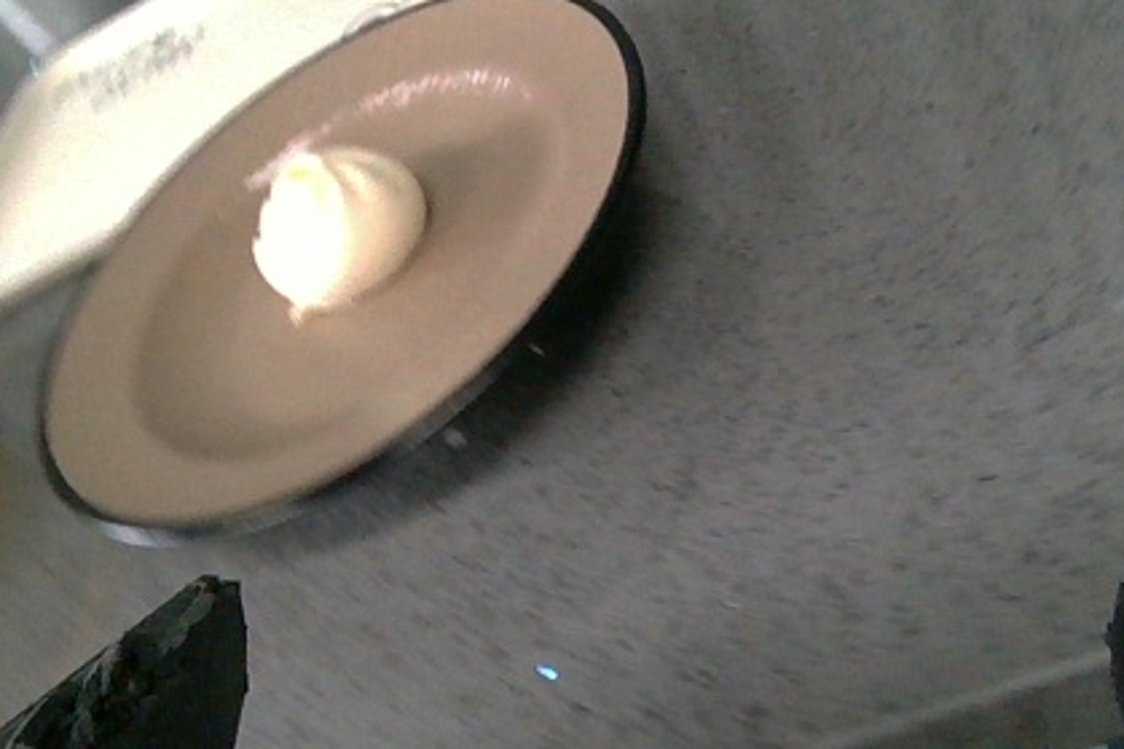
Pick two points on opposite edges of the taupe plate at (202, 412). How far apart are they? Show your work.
Actual size ≈ 21.4 cm
Edge pixels: (92, 514), (596, 9)
Size in the image = √((596 - 92)² + (514 - 9)²) = 713 px
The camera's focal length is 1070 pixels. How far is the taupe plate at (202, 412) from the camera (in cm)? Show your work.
Distance = focal length · actual size / size in the image = 1070 · 21.4 / 713 = 32.1 cm
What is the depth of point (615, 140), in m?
0.29
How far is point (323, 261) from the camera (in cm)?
33.3
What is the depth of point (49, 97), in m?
0.70
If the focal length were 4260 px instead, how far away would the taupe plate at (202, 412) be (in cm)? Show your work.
Distance = focal length · actual size / size in the image = 4260 · 21.4 / 713 = 127.9 cm
